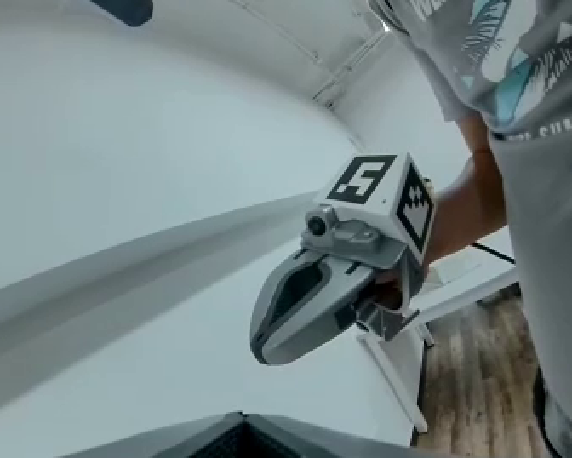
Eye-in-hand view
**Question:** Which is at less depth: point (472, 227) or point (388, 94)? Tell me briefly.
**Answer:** Point (472, 227), by the look of it.

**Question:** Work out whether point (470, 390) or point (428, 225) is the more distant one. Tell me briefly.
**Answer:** My answer is point (470, 390).

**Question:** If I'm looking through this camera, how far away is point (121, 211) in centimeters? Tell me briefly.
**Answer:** Somewhere near 52.1 cm.

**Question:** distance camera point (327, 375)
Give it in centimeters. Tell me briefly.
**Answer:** 89.7 cm.

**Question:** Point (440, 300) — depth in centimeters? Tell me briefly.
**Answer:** Point (440, 300) sits about 101.9 cm away.

